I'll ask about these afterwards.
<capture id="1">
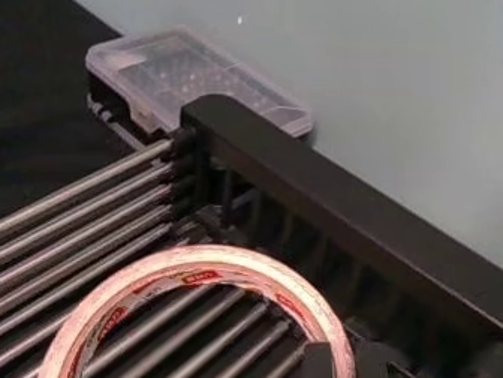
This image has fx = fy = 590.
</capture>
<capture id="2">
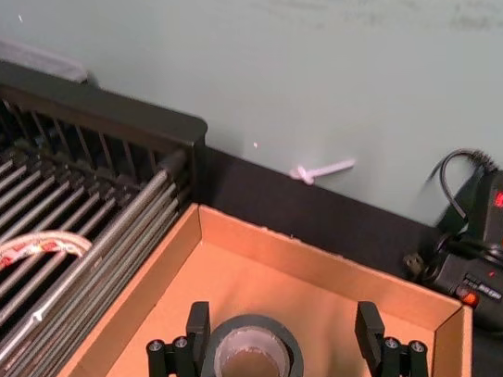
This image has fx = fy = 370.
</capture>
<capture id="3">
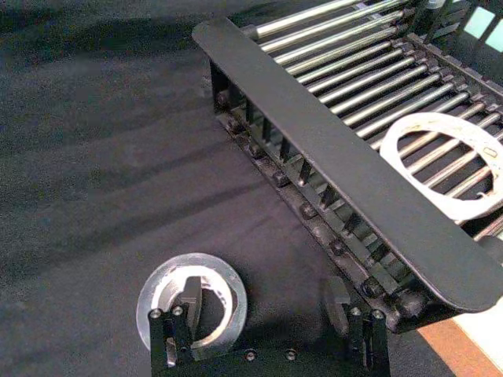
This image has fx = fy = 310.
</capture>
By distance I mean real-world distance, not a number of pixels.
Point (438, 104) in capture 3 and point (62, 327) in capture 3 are 13.5 inches apart.
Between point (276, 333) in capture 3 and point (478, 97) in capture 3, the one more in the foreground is point (276, 333) in capture 3.
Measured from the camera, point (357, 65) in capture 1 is 14.9 inches away.
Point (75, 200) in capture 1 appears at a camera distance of 11.6 inches.
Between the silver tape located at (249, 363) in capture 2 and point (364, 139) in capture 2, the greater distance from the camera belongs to point (364, 139) in capture 2.
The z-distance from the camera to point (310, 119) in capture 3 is 6.2 inches.
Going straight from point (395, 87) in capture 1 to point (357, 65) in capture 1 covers 1.3 inches.
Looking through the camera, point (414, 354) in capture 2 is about 5.7 inches away.
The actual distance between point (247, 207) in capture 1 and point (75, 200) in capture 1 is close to 4.1 inches.
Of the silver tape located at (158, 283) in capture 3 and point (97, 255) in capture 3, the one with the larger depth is point (97, 255) in capture 3.
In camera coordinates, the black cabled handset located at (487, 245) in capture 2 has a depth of 9.1 inches.
